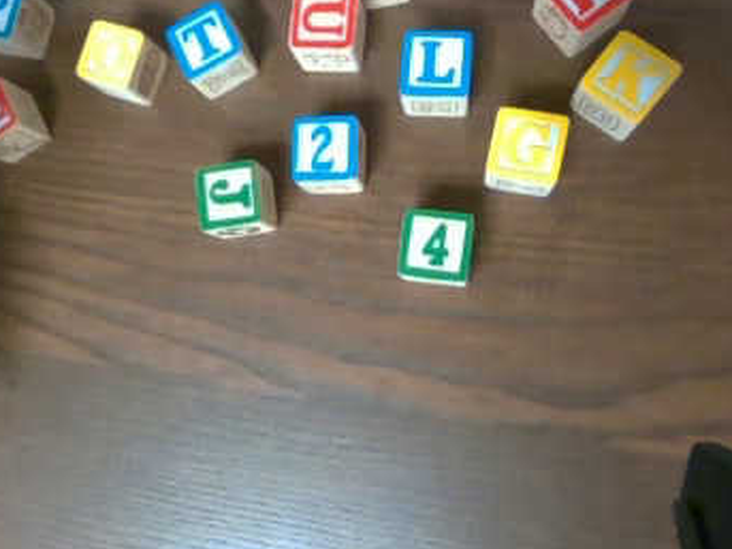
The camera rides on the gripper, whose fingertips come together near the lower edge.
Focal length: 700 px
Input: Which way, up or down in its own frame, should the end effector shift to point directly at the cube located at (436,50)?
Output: Move the gripper up.
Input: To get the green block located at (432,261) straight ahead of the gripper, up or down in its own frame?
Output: The gripper should go down.
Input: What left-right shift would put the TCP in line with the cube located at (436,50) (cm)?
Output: I'd say 5.7 centimetres right.
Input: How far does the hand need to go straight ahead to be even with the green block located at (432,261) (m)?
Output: About 0.204 metres, forward only.
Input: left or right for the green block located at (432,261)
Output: That's right.
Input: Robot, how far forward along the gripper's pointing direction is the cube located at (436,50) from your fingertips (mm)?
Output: Approx. 249 millimetres.
